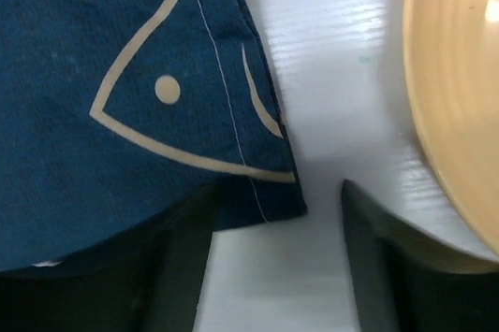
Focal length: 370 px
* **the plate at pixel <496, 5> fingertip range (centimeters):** 10.5
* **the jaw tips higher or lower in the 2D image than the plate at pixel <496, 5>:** lower
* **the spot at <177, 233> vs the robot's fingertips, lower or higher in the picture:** lower
